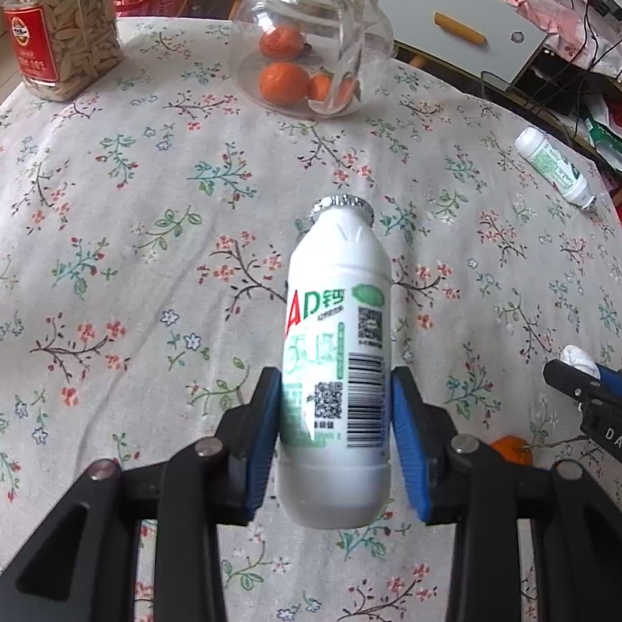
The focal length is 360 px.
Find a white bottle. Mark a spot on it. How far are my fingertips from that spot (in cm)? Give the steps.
Where the fingertips would meet: at (333, 382), depth ≈ 13.1 cm
White bottle: at (336, 352), depth ≈ 10.2 cm
Forward = object depth - fingertip depth = 10.2 - 13.1 = -2.9 cm
Right of the fingertips ≈ 0.1 cm
Down from the fingertips ≈ -1.7 cm
Total distance = √(forward² + right² + down²) = √((-2.9)² + 0.1² + (-1.7)²) = 3.4 cm
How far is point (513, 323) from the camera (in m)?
0.25
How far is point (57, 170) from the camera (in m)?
0.19
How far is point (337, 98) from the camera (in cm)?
23.8
